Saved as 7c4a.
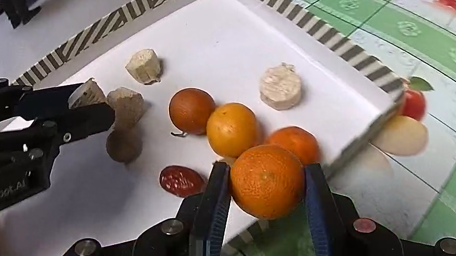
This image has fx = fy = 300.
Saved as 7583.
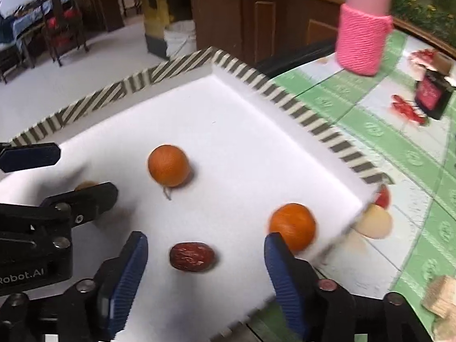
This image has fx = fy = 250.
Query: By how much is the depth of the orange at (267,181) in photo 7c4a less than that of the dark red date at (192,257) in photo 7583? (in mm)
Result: 41 mm
